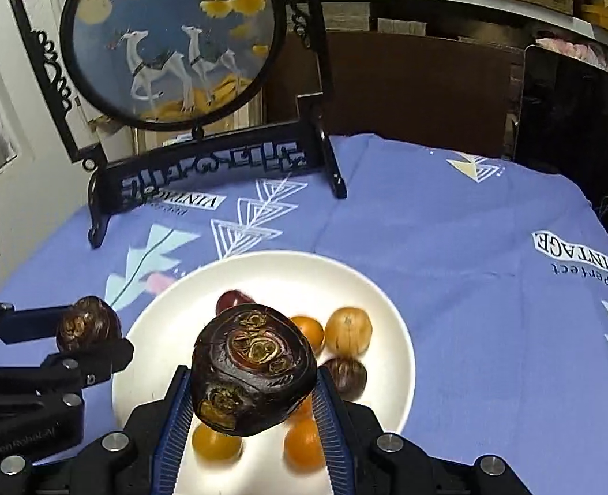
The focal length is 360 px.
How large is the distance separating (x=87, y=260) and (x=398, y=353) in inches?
17.08

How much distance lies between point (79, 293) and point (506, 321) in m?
0.51

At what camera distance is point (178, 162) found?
19.77 inches

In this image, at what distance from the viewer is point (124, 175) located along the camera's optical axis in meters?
0.49

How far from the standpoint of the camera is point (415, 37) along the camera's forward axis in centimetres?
92.7

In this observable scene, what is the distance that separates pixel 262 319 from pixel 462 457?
0.23m

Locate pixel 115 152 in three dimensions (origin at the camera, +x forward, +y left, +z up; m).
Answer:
(1.422, 0.844, 0.459)

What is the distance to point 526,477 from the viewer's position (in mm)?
198

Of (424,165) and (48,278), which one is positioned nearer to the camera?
(48,278)

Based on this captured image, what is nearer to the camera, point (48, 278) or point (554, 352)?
point (554, 352)

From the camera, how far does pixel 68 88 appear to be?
0.39 meters

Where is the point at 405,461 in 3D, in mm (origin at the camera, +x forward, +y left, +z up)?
(67, -25, -47)

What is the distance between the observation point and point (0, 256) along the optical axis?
96.9 cm

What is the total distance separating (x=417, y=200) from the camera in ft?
1.59

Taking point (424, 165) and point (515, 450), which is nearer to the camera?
point (515, 450)

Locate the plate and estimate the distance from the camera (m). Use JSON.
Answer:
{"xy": [397, 330], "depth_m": 0.288}

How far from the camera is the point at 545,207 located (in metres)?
0.45

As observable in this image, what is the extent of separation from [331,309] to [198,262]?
180 millimetres
